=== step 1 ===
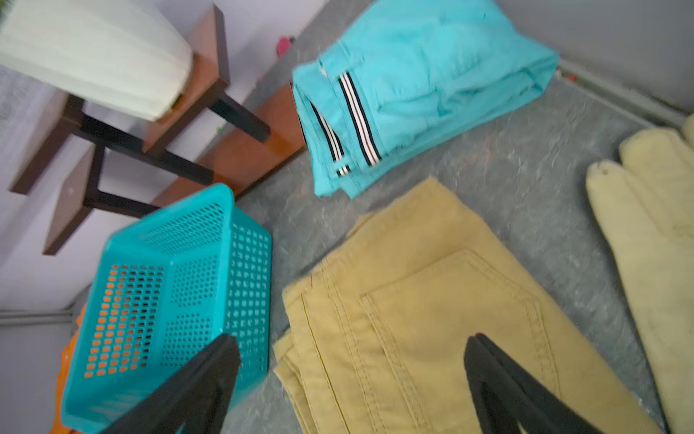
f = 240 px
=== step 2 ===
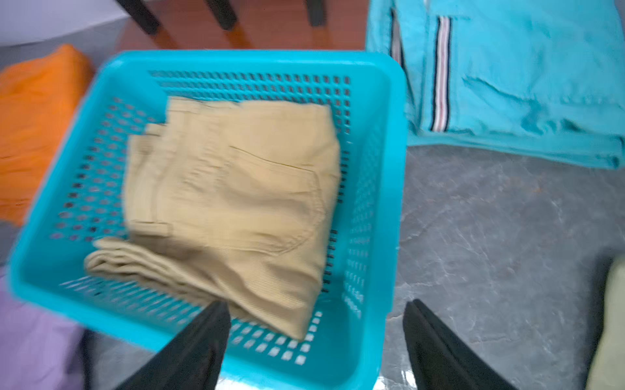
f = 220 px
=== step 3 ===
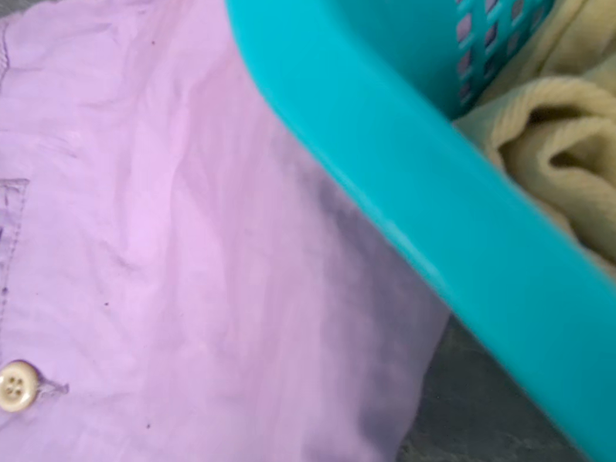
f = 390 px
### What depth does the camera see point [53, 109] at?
151 mm.

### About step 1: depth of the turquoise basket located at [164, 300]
462 mm.

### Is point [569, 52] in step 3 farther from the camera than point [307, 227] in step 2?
No.

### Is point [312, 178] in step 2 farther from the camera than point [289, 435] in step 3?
Yes.

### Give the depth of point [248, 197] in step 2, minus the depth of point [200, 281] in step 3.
117 mm.

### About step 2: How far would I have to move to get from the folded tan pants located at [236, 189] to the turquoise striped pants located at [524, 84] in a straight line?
345 mm.

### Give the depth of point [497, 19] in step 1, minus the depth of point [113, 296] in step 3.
129 mm.

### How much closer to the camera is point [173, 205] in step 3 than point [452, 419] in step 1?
64 mm.

